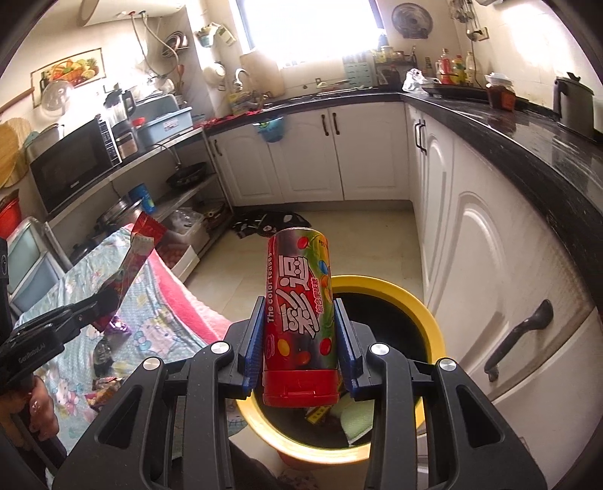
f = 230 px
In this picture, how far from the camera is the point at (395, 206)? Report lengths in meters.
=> 1.33
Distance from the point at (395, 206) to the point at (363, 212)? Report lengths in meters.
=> 0.21
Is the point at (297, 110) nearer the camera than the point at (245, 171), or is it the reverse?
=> point at (297, 110)
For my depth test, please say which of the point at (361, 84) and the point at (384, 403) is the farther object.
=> point at (361, 84)
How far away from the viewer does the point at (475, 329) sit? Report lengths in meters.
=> 0.24
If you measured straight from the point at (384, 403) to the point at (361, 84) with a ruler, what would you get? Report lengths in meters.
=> 1.77
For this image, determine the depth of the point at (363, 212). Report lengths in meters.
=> 1.44
